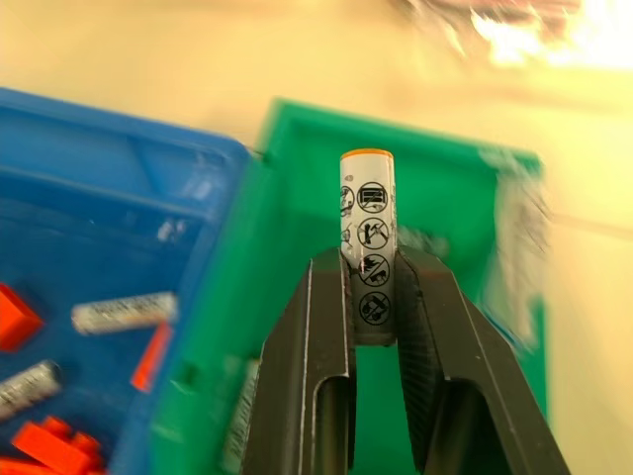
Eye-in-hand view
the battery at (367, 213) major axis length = 4 centimetres
